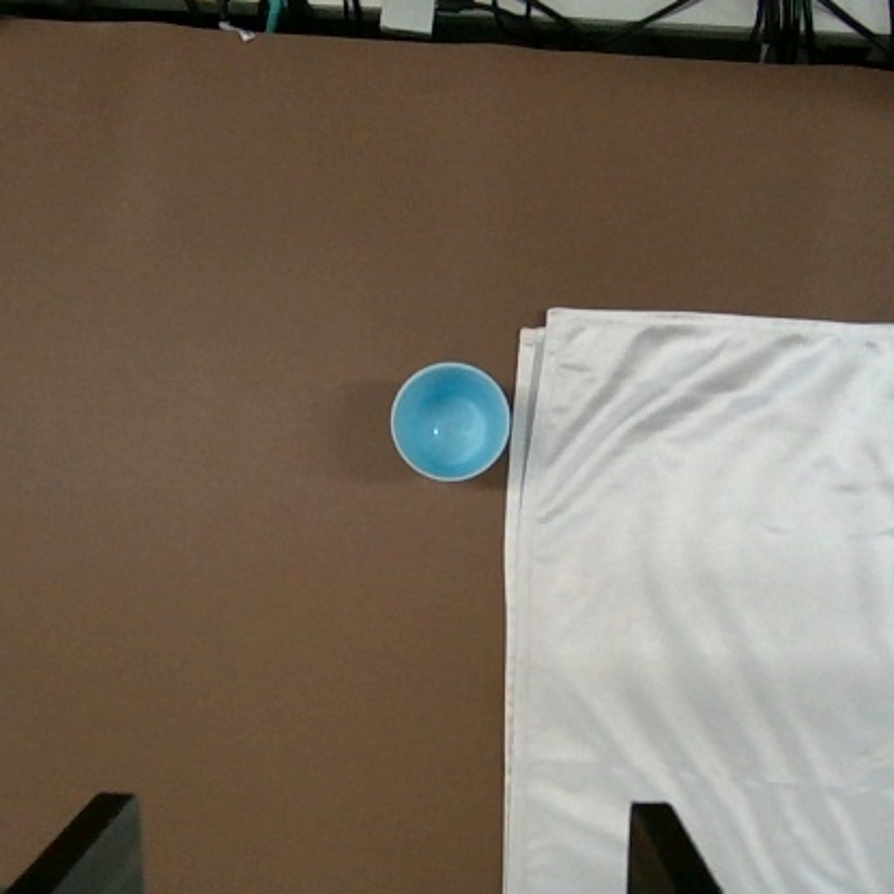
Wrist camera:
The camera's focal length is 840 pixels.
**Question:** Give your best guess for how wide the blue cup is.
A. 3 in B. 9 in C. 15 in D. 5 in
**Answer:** A

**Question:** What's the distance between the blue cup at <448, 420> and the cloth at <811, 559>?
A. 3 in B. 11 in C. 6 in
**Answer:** B

